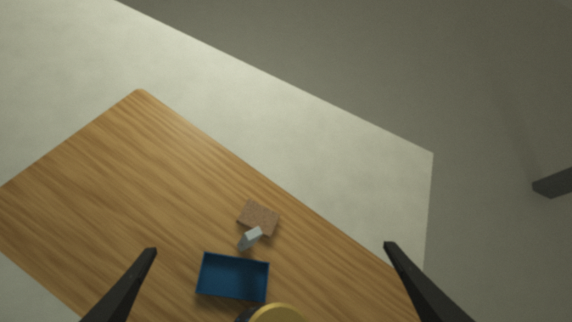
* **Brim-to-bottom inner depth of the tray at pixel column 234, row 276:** 1.1 cm
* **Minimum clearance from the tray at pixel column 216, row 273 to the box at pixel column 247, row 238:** 0.9 cm
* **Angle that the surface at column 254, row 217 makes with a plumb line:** 90 degrees
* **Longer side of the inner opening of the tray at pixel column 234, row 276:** 8.8 cm
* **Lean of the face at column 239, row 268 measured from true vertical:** 90 degrees
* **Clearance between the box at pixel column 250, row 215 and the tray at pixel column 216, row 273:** 3.4 cm
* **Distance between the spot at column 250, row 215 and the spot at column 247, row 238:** 7.3 cm
